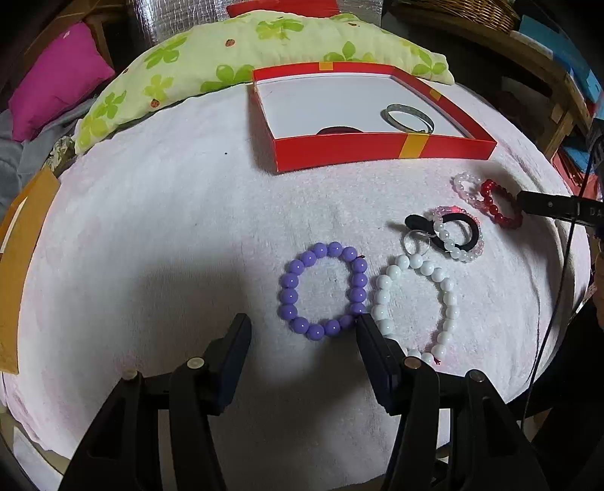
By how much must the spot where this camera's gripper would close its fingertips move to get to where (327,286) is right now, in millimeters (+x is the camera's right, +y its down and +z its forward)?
(15, -19, 4)

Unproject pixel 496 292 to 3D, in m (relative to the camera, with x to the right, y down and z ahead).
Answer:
(0.146, 0.025, 0.126)

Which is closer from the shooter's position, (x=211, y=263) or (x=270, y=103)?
(x=211, y=263)

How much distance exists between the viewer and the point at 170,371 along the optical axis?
0.111 metres

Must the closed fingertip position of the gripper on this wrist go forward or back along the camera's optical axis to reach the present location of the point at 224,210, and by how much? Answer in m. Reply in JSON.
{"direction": "forward", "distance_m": 0.034}

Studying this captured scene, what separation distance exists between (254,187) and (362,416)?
0.174 metres

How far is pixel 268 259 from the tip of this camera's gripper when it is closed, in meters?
0.042

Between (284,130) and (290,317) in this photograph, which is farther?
(284,130)

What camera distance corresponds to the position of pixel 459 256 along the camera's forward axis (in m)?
0.136

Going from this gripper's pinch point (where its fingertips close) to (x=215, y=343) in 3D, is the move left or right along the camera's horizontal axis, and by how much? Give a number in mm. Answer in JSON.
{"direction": "left", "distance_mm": 36}

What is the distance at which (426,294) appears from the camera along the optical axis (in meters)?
0.130

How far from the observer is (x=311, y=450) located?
0.093 metres

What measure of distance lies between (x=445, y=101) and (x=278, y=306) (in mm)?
353

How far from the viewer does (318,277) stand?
0.452 ft

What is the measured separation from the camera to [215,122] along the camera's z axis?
23.9 cm

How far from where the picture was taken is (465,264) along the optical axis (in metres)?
0.137

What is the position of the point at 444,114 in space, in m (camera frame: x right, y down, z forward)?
(0.209, -0.212, 0.241)

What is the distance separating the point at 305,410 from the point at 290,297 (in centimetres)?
6.4

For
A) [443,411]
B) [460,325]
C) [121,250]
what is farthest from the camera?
[121,250]

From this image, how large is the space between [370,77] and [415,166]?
0.849ft

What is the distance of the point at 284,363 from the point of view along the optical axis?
11.6 centimetres

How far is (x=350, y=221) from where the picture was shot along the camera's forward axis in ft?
0.512

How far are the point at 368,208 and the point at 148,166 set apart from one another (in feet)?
0.763

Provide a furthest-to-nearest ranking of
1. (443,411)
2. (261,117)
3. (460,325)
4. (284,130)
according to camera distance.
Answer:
(261,117)
(284,130)
(460,325)
(443,411)

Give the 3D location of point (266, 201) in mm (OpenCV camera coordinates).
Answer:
(-26, -42, 166)

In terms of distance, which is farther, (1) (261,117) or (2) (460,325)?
(1) (261,117)

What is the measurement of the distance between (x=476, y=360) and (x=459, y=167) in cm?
18.7
